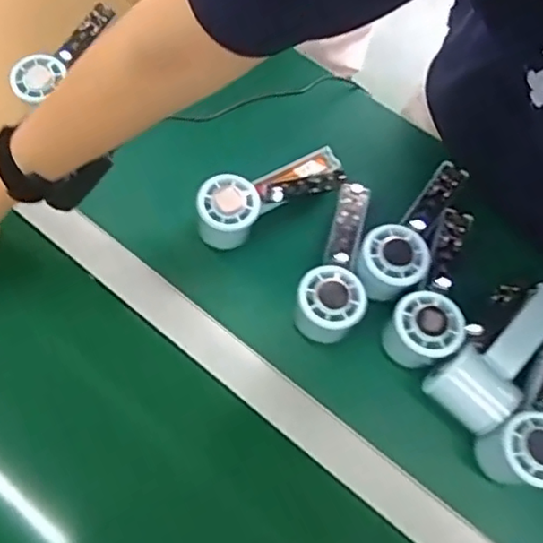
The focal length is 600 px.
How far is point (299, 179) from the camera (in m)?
0.568
